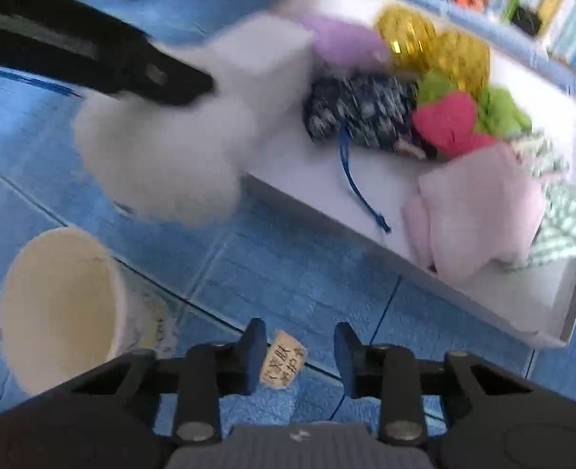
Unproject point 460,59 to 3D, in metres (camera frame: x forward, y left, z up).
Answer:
(0.235, -0.135, 0.140)

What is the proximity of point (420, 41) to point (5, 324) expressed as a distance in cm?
33.3

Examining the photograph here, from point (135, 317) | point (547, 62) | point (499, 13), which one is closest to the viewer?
point (135, 317)

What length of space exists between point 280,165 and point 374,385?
177 millimetres

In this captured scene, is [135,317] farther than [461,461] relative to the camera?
Yes

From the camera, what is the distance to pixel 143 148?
0.406 feet

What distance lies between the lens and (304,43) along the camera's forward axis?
18.9 centimetres

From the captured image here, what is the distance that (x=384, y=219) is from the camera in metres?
0.219

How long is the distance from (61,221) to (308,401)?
21.9 cm

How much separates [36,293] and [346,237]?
173 mm

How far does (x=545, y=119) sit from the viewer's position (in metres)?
0.240

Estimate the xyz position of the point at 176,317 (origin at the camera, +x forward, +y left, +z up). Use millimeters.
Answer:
(210, 69, -51)

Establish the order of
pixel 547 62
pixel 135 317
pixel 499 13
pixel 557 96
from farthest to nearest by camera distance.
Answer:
pixel 499 13
pixel 547 62
pixel 557 96
pixel 135 317

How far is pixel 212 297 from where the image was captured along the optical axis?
0.213m

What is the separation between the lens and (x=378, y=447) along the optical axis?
5.0cm

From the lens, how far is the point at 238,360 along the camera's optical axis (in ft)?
0.299

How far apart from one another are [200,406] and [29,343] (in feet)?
0.394

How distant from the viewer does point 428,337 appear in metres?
0.197

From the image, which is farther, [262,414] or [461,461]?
[262,414]

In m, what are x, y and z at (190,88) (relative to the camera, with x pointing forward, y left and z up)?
(0.125, 0.037, 0.055)

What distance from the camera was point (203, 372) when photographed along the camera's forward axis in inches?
3.05

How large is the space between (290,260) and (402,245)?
70 millimetres

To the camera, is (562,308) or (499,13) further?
(499,13)
